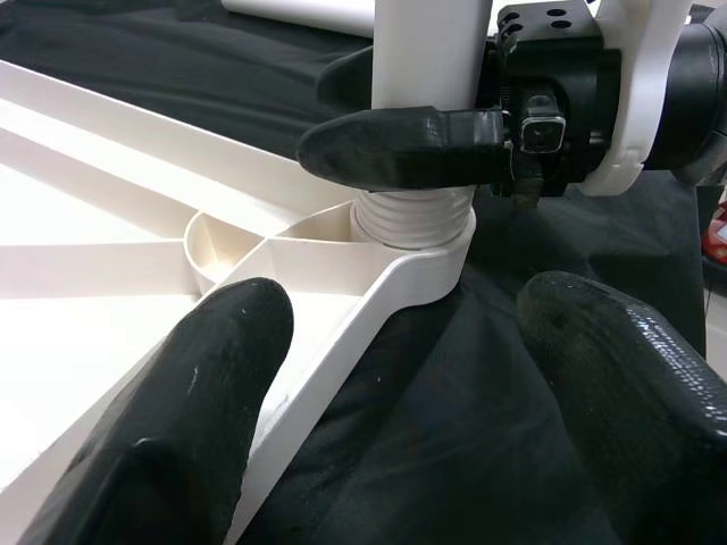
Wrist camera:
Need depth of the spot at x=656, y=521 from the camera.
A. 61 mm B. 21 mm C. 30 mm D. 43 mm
A
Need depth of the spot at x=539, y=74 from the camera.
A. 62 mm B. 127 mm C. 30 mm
B
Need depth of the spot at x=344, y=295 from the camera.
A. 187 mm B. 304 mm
A
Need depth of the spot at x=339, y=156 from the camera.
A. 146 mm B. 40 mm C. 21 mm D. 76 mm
A
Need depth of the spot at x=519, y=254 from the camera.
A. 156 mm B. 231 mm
B
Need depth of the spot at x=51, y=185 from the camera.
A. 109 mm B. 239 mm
B
